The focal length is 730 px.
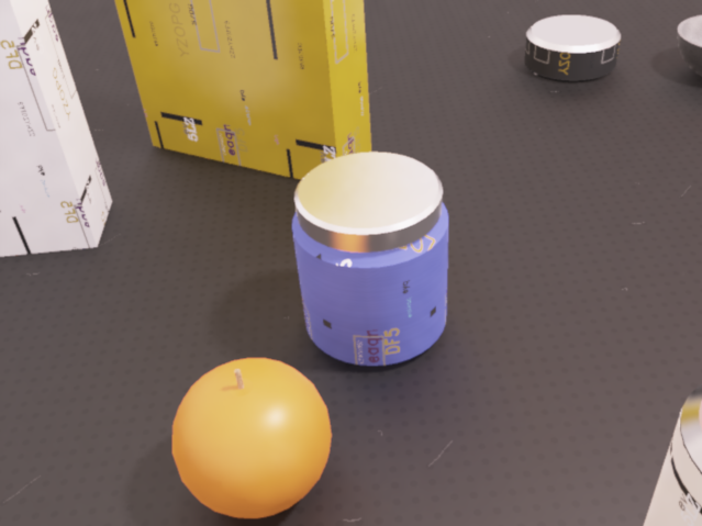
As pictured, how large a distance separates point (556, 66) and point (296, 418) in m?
0.48

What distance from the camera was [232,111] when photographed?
562 millimetres

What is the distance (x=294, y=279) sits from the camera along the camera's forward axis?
47.5 cm

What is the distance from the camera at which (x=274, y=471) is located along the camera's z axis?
303mm

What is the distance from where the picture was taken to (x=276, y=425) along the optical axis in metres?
0.30

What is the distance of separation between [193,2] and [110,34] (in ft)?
1.26

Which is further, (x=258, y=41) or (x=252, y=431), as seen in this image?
(x=258, y=41)

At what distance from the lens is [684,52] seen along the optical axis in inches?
25.44

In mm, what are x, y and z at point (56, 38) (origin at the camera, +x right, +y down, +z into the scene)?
(-193, -147, 477)

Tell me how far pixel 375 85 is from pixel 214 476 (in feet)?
1.57

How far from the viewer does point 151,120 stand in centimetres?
61.1

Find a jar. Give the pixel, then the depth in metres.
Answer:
[371, 257], 0.359 metres

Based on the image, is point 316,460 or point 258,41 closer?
point 316,460

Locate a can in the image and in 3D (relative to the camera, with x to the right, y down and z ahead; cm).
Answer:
(571,48), at (19.8, -19.2, 65.3)

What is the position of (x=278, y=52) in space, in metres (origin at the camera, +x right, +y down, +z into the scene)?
(-0.051, -0.147, 0.508)

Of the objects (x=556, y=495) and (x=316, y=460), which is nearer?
(x=316, y=460)

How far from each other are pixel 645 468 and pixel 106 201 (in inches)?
16.05

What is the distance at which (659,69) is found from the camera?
0.68m

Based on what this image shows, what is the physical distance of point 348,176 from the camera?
1.277ft
